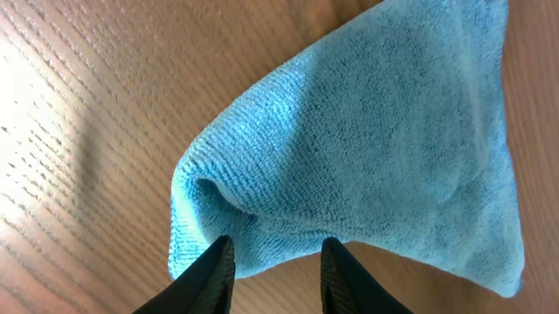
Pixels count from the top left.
[INFO] remaining TCP advance to the cloth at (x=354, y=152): 39 millimetres
[INFO] pre-approach TCP alignment for the cloth: 33 millimetres to the right; 22 millimetres up
